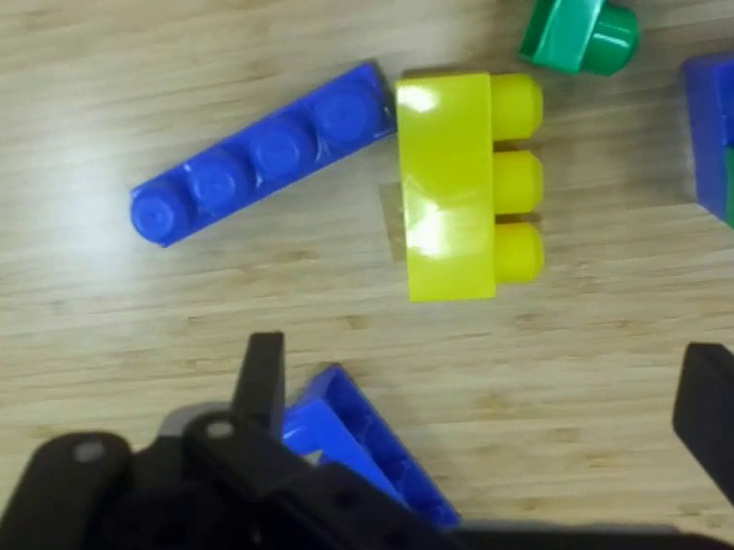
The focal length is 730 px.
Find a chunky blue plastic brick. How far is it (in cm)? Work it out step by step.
Position in the image: (336, 119)
Edge pixels: (134, 224), (387, 93)
Apparent span = √((387 − 134)² + (224 − 93)²) = 285 px
True span ≈ 12.6 cm
Distance = focal length × true span / apparent span = 730 × 12.6 / 285 = 32.3 cm
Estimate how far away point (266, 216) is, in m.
0.354
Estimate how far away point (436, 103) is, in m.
0.294
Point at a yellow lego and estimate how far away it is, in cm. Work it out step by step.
Position in the image: (463, 111)
Edge pixels: (467, 73), (480, 298)
Apparent span = √((480 − 467)² + (298 − 73)²) = 225 px
True span ≈ 9.5 cm
Distance = focal length × true span / apparent span = 730 × 9.5 / 225 = 30.8 cm
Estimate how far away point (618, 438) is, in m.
0.370
